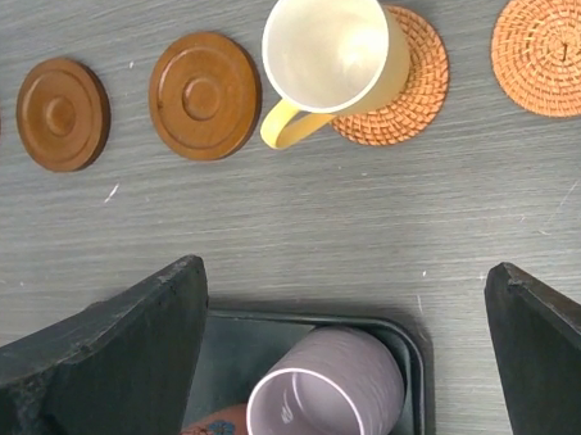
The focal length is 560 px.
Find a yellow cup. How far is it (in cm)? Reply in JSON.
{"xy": [334, 45], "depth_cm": 39.5}
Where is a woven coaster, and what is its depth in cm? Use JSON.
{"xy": [568, 26], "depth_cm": 38.2}
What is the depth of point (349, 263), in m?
0.457
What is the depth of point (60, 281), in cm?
56.4
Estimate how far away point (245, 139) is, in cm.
47.3
